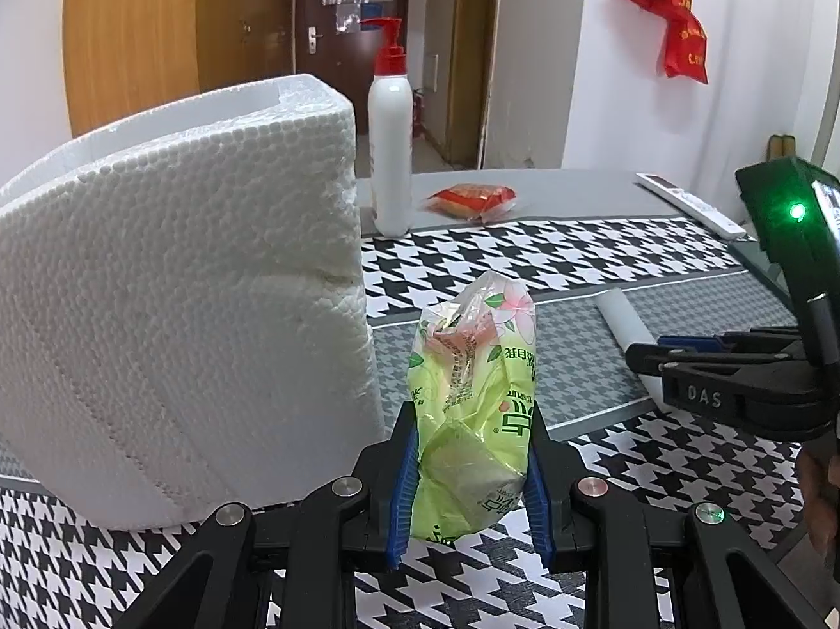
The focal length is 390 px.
If you widened the canvas to add room next to the green plastic tissue pack on the side away from the strip, which edge would you extend, left or right?
Left
In a camera coordinate system whose z axis points into the scene, would the big white styrofoam block @ <165, 300> sit at a higher z than the strip?
No
For a person standing where the camera is and facing the same way, which hand, right or left, is nearer to the big white styrofoam block @ <165, 300>?
Left
Towing the strip and the green plastic tissue pack away from the lens together, is the strip the trailing one?
No
If this photo were flipped top-to-bottom, would the green plastic tissue pack be to the right or left of the strip?
Left
